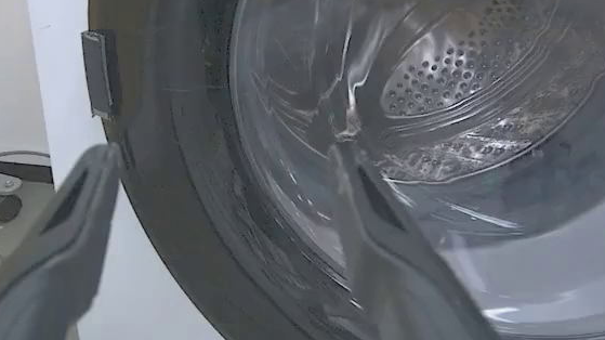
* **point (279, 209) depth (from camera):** 42.5 cm
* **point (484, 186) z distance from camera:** 45.1 cm
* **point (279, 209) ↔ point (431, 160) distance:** 13.1 cm
